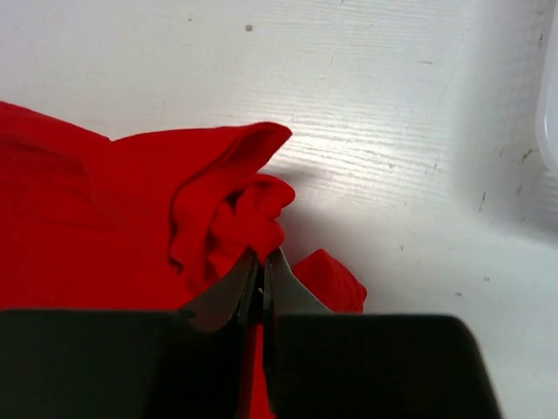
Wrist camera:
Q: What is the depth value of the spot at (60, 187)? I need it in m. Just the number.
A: 0.305
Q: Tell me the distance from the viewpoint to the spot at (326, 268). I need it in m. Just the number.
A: 0.243
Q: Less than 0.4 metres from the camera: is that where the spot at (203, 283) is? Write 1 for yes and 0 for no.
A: 1
